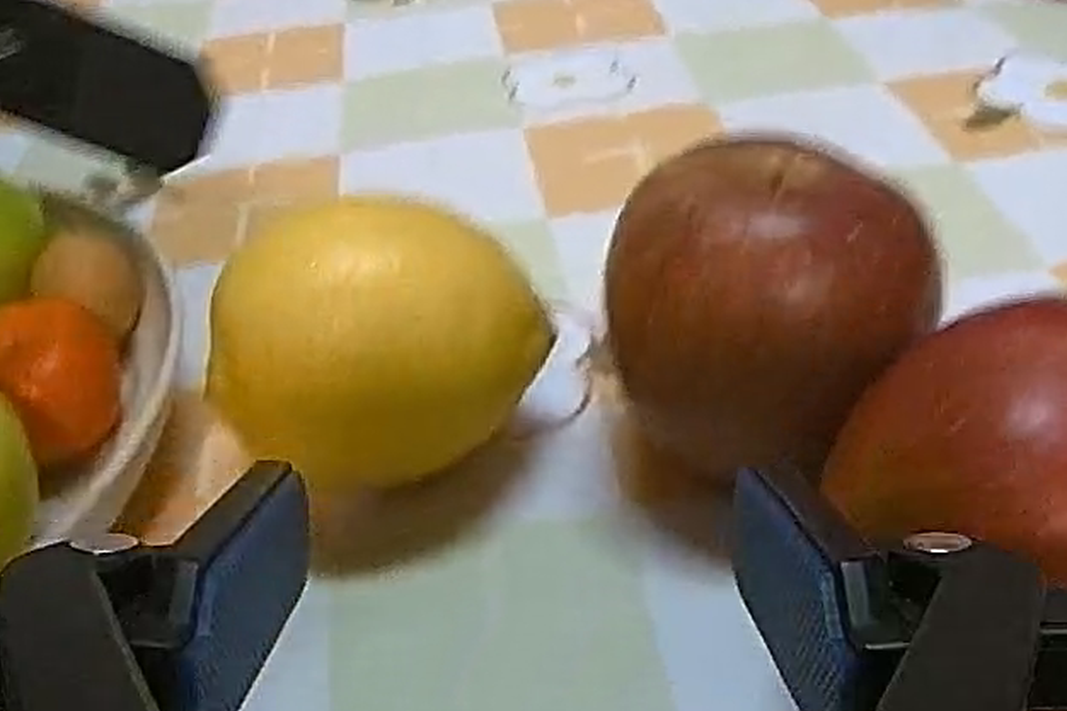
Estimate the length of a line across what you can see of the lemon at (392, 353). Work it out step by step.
Physical size ≈ 5.9 cm
Edge pixels: (232, 257), (506, 422)
Size in the image = √((506 - 232)² + (422 - 257)²) = 320 px
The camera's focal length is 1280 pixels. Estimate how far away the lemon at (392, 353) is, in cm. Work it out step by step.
Depth = focal length · physical size / size in the image = 1280 · 5.9 / 320 = 23.6 cm
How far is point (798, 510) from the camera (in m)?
0.116
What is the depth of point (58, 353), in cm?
24.5
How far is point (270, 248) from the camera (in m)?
0.233
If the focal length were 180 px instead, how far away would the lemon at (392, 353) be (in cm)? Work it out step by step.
Depth = focal length · physical size / size in the image = 180 · 5.9 / 320 = 3.3 cm
